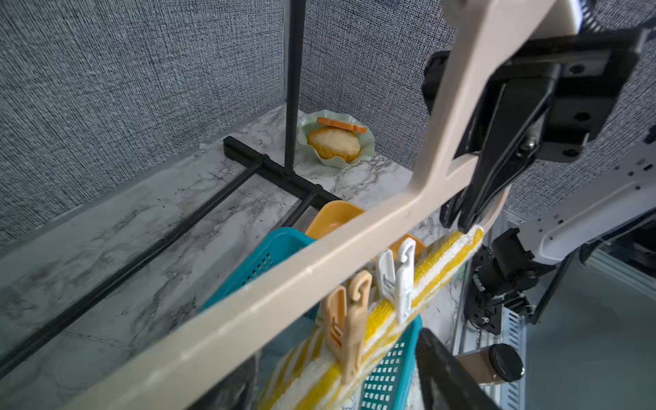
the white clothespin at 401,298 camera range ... 4 in
